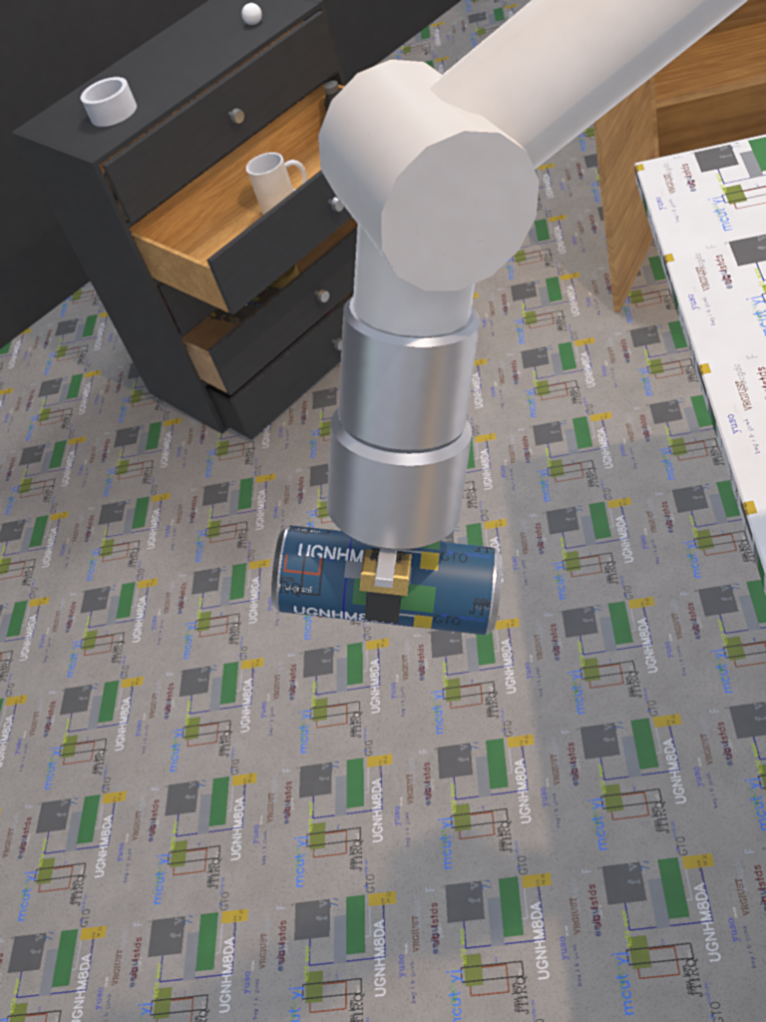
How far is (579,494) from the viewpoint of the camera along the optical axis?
2197mm

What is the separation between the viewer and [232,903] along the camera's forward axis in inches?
70.99

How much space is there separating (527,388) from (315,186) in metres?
0.635

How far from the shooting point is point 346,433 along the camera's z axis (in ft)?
1.960

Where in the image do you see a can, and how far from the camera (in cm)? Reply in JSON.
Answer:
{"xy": [435, 585], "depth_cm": 65.1}

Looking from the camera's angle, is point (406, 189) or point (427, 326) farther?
point (427, 326)

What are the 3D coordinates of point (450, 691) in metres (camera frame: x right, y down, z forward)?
(0.118, 0.316, 1.970)

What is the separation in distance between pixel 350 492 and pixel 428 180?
0.601 feet

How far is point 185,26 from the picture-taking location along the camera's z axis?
2.364 m

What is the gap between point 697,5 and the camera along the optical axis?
485mm

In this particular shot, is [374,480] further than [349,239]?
No

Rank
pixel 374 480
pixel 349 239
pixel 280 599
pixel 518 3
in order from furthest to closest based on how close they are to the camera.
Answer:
pixel 518 3 > pixel 349 239 > pixel 280 599 > pixel 374 480

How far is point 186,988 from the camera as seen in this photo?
1729 mm

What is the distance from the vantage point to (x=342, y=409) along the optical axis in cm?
59.4

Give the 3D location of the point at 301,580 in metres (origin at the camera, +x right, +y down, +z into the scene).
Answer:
(-0.047, 0.040, 0.654)

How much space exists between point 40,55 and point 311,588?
8.358 ft

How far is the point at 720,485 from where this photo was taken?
2129mm

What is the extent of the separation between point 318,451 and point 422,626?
1805 millimetres
